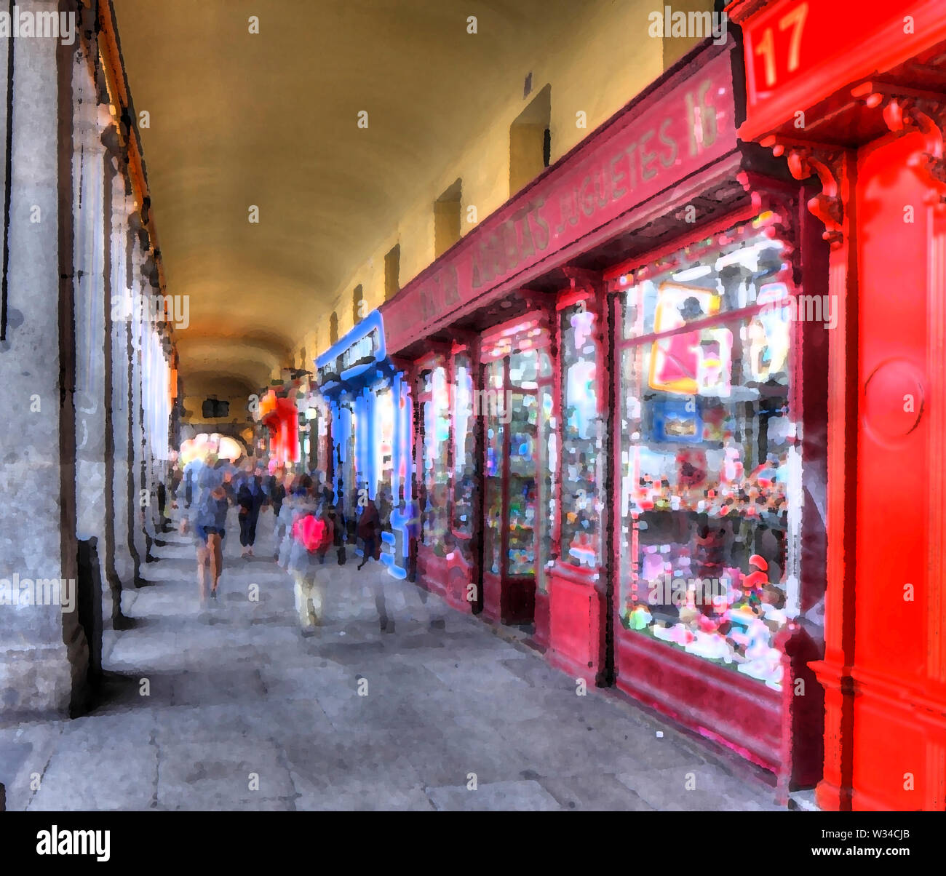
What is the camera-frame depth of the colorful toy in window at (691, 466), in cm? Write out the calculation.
Edges: (690, 448), (690, 488)
Physical size across the view ~ 30.1 cm
Size in the image = 488 - 448 = 40 px
Focal length ~ 780 px
Depth = focal length * physical size / size in the image = 780 * 30.1 / 40 = 587.0 cm
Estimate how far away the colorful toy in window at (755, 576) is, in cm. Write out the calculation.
Edges: (765, 559), (751, 603)
Physical size across the view ~ 30.8 cm
Size in the image = sqrt((765 - 751)**2 + (603 - 559)**2) = 46 px
Depth = focal length * physical size / size in the image = 780 * 30.8 / 46 = 522.3 cm
